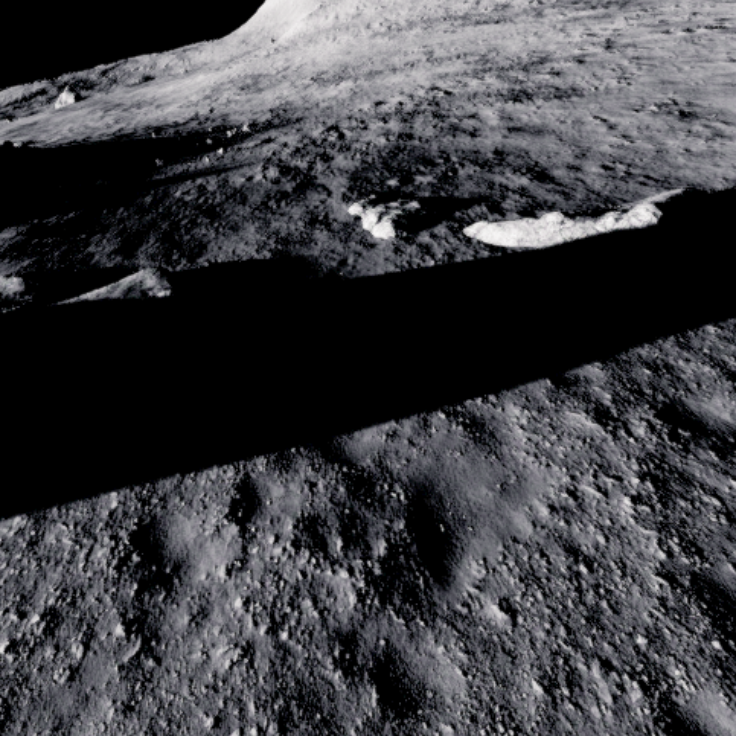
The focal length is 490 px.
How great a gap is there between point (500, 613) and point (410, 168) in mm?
13591

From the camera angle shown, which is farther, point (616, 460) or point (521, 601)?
point (616, 460)

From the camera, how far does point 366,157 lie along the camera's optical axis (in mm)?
16717

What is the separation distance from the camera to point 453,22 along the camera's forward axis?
46.0m

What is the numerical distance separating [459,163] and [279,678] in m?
14.2

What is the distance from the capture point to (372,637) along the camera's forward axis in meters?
4.00

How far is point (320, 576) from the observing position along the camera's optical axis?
445 centimetres

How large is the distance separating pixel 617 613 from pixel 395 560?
1.82m

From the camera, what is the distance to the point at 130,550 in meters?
4.83

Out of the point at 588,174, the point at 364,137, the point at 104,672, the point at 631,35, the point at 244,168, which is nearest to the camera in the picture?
the point at 104,672

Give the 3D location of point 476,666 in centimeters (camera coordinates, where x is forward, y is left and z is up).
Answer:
(377, -81, -227)

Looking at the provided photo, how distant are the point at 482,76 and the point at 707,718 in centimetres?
2897

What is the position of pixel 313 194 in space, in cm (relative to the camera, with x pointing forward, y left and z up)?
(1411, 164, 507)

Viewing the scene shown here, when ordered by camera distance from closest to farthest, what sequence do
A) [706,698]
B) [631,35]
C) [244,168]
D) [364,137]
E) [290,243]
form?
[706,698] < [290,243] < [244,168] < [364,137] < [631,35]

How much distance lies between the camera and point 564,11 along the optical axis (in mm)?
37061

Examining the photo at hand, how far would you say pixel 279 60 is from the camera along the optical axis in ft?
205

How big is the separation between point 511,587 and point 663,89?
65.2ft

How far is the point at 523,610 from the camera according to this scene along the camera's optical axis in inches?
161

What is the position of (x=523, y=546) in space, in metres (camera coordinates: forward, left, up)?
(4.53, -1.40, -1.62)

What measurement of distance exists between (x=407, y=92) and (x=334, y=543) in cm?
2825

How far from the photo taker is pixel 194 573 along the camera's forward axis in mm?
4579

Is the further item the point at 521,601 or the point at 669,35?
the point at 669,35
